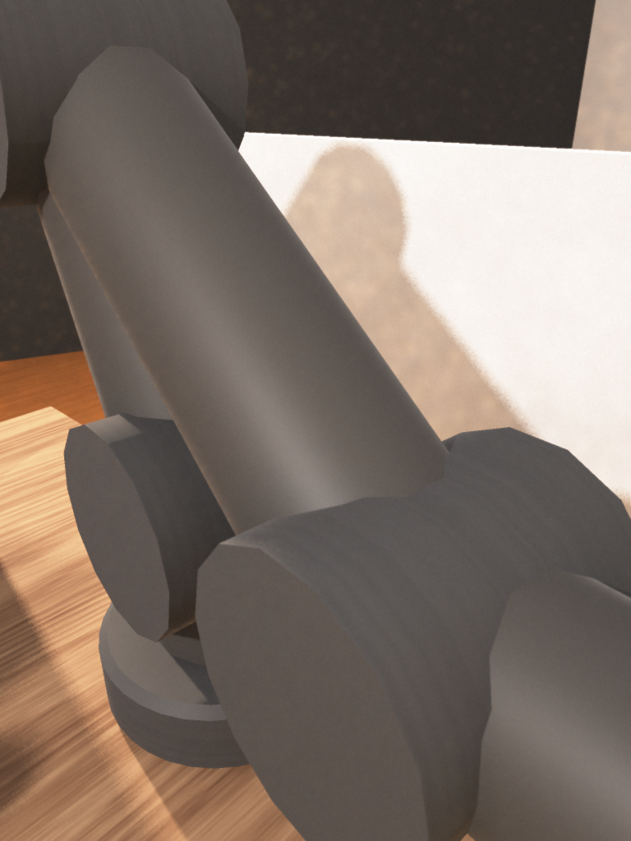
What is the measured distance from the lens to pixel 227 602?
16.6 centimetres

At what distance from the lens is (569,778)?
0.400ft

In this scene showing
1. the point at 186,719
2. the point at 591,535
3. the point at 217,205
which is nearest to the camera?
the point at 591,535

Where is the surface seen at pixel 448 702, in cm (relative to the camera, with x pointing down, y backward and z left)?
(5.5, -12.9, -2.6)

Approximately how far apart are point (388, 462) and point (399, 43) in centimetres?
375.4

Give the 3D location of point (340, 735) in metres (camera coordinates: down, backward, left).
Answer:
(0.067, -0.140, -0.005)

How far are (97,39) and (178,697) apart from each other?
23.8 centimetres

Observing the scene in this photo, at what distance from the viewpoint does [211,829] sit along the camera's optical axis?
24.6cm

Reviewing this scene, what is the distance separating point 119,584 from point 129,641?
4.1cm

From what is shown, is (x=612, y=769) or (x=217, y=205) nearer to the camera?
(x=612, y=769)

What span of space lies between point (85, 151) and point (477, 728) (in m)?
0.198

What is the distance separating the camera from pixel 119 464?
21.9cm

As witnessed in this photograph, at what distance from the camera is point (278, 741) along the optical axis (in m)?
0.166

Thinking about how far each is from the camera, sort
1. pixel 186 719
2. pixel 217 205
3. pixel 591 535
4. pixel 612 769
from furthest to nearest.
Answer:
1. pixel 186 719
2. pixel 217 205
3. pixel 591 535
4. pixel 612 769

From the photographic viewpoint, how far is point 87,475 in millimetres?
249

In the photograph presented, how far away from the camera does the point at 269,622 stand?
0.151 metres

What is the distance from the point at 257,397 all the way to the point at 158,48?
14.3 centimetres

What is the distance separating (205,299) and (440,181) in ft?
0.839

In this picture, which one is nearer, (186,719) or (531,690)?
(531,690)

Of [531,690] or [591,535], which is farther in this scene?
[591,535]

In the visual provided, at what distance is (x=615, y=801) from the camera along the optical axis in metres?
0.117

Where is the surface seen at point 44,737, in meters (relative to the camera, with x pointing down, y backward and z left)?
(0.135, -0.281, 0.115)

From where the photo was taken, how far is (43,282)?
3110mm
